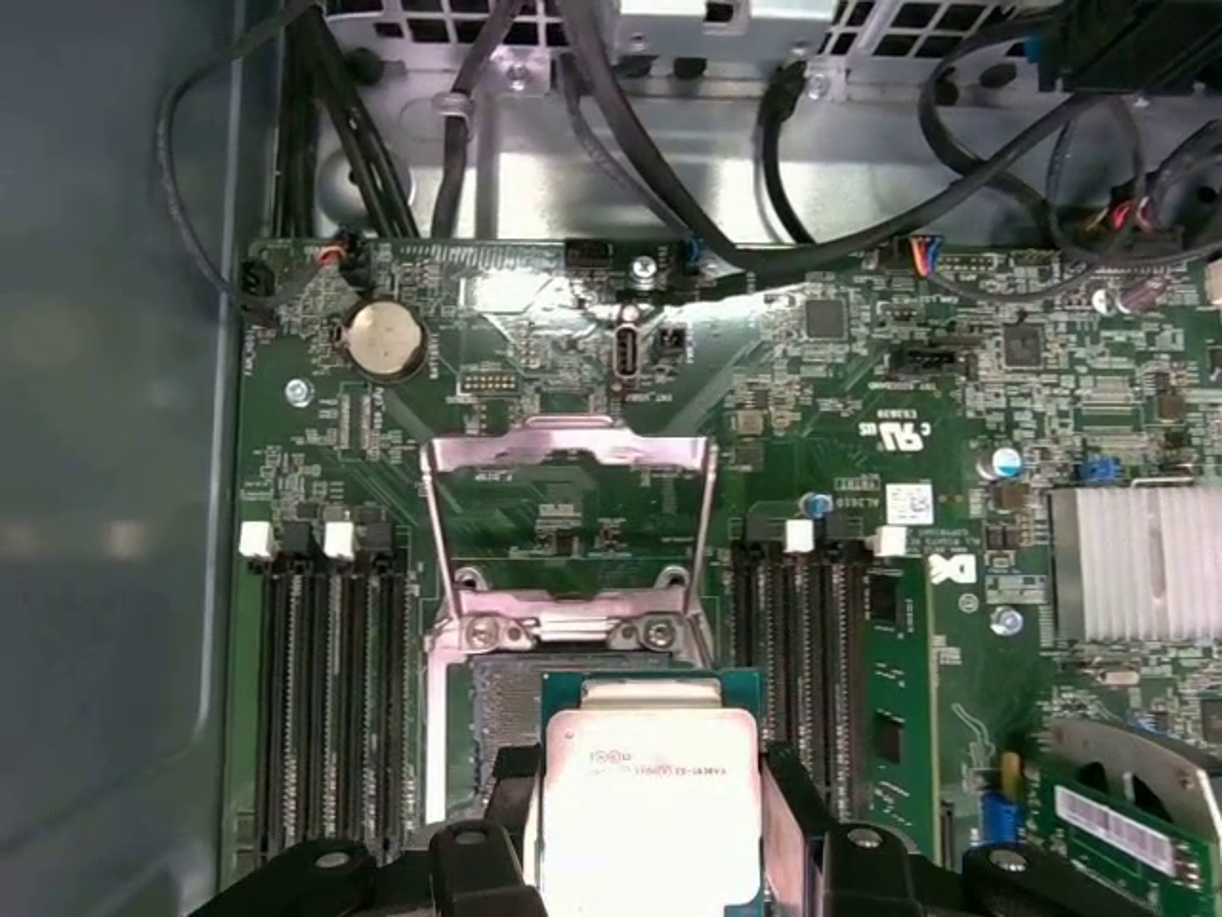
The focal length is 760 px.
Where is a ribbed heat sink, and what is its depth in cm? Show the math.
Pixel: (1137, 562)
Edge pixels: (1136, 487), (1139, 639)
Size in the image = √((1139 - 1136)² + (639 - 487)²) = 152 px
Real size ≈ 4.1 cm
Distance = focal length · real size / size in the image = 760 · 4.1 / 152 = 20.5 cm
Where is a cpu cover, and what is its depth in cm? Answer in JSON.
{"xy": [621, 447], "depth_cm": 20.8}
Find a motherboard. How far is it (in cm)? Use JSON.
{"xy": [575, 316], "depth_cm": 21.2}
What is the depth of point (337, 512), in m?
0.203
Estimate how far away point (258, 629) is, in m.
0.198
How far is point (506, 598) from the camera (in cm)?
20.0
